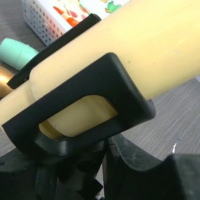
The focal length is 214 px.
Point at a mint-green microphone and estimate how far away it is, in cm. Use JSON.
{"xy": [16, 52], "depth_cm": 33.6}
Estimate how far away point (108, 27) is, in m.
0.068
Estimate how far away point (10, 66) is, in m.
0.353
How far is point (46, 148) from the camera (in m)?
0.075
